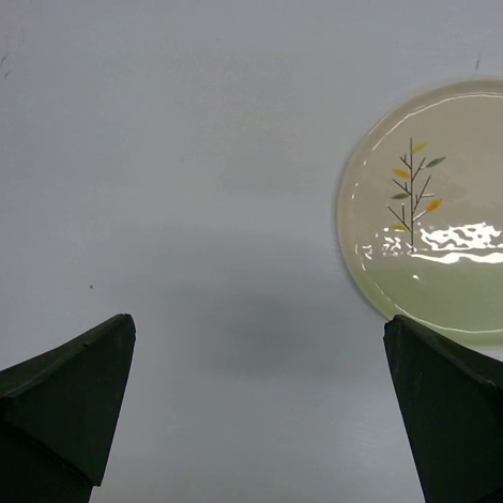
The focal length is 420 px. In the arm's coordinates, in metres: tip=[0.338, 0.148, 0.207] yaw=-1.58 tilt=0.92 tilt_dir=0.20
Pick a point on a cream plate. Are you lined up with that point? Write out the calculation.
Cream plate: pixel (468, 208)
Going straight down, the gripper lands at: (328, 297)
Offset right in the image ≈ 0.112 m
Offset up in the image ≈ 0.070 m
Image right, in the arm's axes = (cos(yaw), sin(yaw)) = (cos(-1.58), sin(-1.58)) = (-0.009, -1.000)
Image up, in the arm's axes = (-sin(yaw), cos(yaw)) = (1.000, -0.009)
Move = offset right × image right + offset up × image up = 0.112 × (-0.009, -1.000) + 0.070 × (1.000, -0.009) = (0.069, -0.113) m
New position = tip + move = (0.338, 0.148) + (0.069, -0.113) = (0.407, 0.035) m
Distance to move = √(0.069² + (-0.113)²) = 0.132 m
Lined up (within 0.02 m)? 0.132 ≥ 0.02, so no
